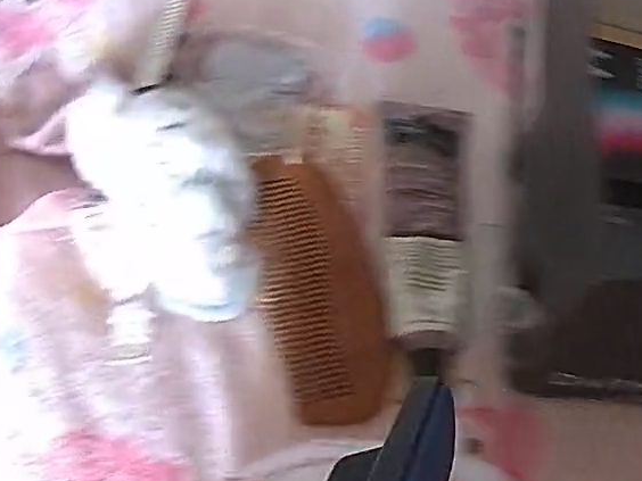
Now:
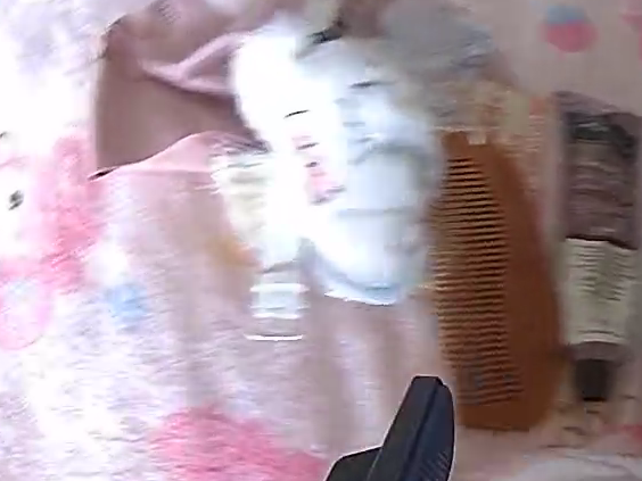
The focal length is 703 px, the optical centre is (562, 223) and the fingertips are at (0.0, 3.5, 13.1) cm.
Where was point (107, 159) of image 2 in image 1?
out of view
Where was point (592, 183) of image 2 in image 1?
[410, 183]
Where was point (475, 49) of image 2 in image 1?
[289, 77]
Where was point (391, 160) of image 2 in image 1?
[201, 191]
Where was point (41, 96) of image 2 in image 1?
out of view
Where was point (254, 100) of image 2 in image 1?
[84, 156]
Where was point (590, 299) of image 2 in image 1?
[414, 292]
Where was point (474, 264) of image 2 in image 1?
[301, 274]
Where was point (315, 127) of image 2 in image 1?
[138, 172]
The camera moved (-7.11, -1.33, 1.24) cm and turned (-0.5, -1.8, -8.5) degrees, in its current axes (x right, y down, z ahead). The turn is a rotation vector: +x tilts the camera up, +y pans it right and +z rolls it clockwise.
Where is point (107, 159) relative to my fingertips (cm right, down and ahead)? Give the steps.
Match in image 1: out of view, so can't triangulate
Depth ≈ 22.2 cm
Right of the camera ≈ -17.0 cm
Down from the camera ≈ -2.4 cm
Offset = (right, down, depth) - fingertips = (-17.0, -2.4, 22.2) - (0.0, 3.5, 13.1) = (-17.0, -5.9, 9.1) cm
Between the fingers? no
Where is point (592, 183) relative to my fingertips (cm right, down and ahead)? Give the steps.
Match in image 1: (410, 183)
Lens distortion: small
Without the rotation = (410, 183) rotated by (0.5, 1.8, 8.5) degrees = (441, 157)
Disparity in x = 441 - 592 = -151 px
Pixels from centre = 441 - 562 = -121 px
Depth = (focal length · move right - pixels from centre · move ahead) / disparity = (703 · (-7.11) - (-121) · 1.24) / (-151) = (-4998.33 - (-150.04)) / (-151) = -4848.29 / (-151) = 32.1 cm
Right of the camera = (x - centre x) · depth / focal length = (592 - 562) · 32.1 / 703 = 1.4 cm
Down from the camera = (y - centre y) · depth / focal length = (183 - 223) · 32.1 / 703 = -1.8 cm
Offset = (right, down, depth) - fingertips = (1.4, -1.8, 32.1) - (0.0, 3.5, 13.1) = (1.4, -5.3, 19.0) cm
Between the fingers? no
